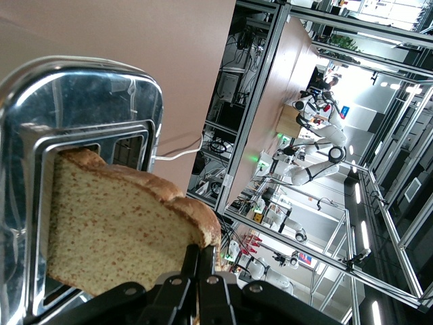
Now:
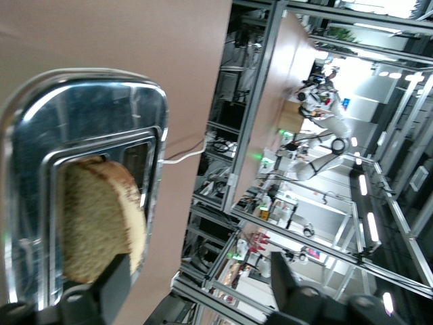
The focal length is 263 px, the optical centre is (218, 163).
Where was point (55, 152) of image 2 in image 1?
[46, 137]
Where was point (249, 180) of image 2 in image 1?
[244, 182]
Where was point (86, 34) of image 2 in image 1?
[87, 26]
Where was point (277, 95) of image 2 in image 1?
[276, 99]
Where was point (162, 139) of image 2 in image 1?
[156, 135]
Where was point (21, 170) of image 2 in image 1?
[10, 154]
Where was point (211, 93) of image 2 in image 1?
[210, 93]
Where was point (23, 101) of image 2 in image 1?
[16, 84]
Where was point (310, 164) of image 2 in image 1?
[306, 169]
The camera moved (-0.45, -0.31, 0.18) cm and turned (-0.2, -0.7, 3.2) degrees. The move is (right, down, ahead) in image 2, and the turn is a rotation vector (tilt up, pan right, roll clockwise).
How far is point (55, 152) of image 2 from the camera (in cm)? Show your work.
In image 1: (46, 137)
Lens distortion: small
Without the rotation = (46, 137) rotated by (0.2, 0.7, -3.2) degrees = (49, 146)
Parallax in x = 49 - 55 = -6 px, too small to triangulate
Estimated depth ≈ 14.7 cm
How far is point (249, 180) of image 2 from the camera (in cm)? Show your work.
In image 1: (244, 182)
Lens distortion: small
Without the rotation = (244, 182) rotated by (0.2, 0.7, -3.2) degrees = (248, 180)
Parallax in x = 248 - 249 = -1 px, too small to triangulate
Estimated depth ≈ 187.2 cm
